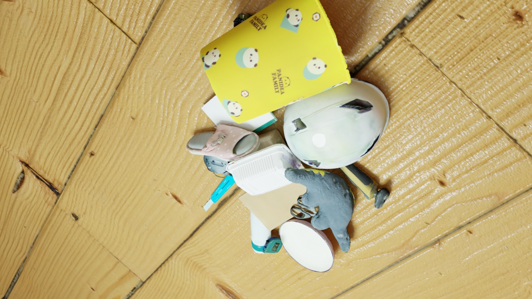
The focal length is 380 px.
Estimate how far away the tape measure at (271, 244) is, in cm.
118.3
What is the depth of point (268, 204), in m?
1.086
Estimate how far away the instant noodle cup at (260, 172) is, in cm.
98.8
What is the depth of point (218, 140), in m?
1.030
